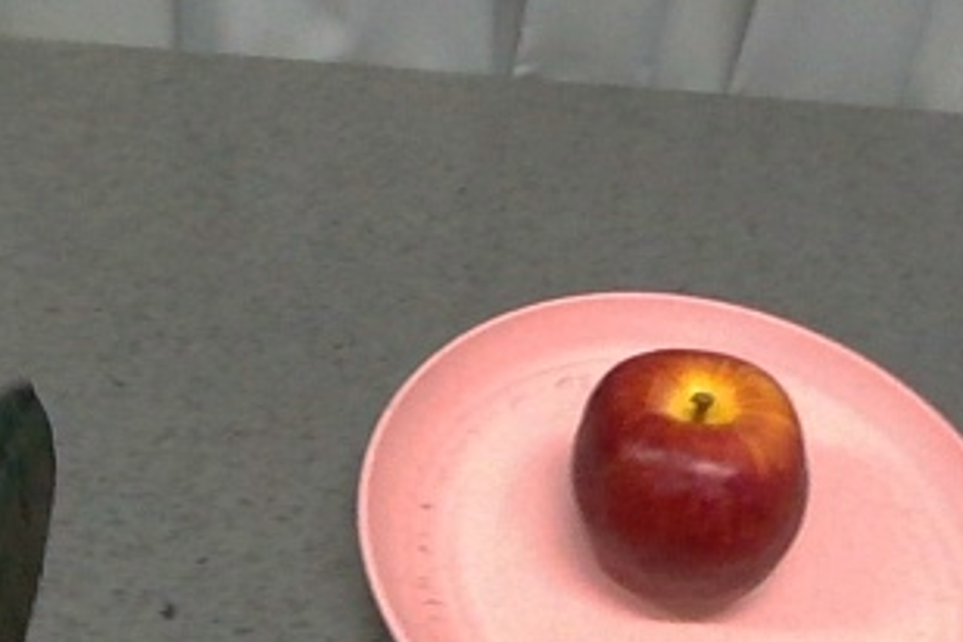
* **estimated 3D distance, the plate seen at <506, 615> to the apple seen at <690, 478>:** 8 cm
* **the apple seen at <690, 478> span across:** 7 cm
* **the plate seen at <506, 615> observed depth:** 41 cm
